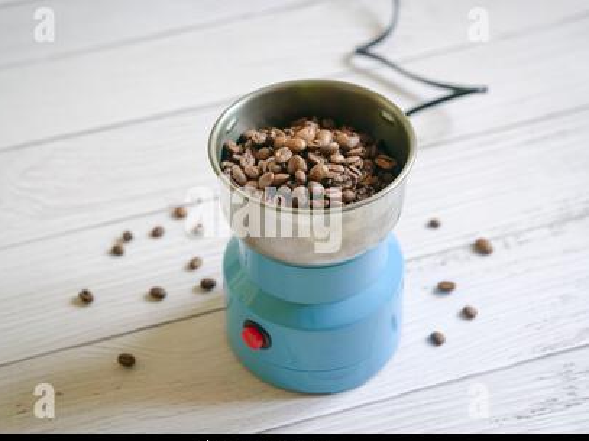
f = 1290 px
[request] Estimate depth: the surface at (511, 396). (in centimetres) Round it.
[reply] around 70cm
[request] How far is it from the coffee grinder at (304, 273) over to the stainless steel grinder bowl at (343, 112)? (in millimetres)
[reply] around 93mm
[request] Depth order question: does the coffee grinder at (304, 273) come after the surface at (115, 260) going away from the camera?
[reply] nope
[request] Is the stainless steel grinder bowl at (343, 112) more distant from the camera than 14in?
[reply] yep
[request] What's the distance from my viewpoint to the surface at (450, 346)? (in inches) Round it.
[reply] around 28in
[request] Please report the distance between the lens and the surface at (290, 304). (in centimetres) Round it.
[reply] around 67cm
